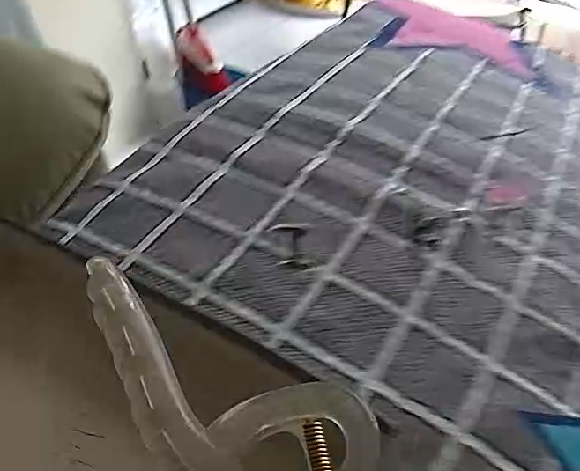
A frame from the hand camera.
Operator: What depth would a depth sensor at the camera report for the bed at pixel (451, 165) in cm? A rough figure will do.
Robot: Roughly 32 centimetres.
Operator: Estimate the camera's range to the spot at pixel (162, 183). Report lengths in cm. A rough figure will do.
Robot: Close to 30 centimetres.
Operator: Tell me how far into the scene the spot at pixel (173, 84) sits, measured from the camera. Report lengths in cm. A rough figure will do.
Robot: About 133 centimetres.
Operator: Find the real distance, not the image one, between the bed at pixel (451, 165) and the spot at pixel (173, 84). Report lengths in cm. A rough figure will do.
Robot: Just about 114 centimetres.
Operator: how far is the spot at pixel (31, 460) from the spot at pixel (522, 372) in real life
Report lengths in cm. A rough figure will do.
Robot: Estimated: 21 centimetres.
